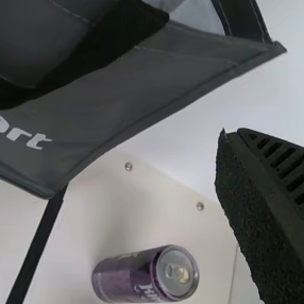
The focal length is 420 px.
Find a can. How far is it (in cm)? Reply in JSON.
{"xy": [145, 275], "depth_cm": 44.0}
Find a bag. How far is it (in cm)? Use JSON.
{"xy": [19, 0], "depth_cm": 22.8}
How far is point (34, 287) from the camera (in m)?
0.51
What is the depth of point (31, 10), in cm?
23.0
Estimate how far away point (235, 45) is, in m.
0.23
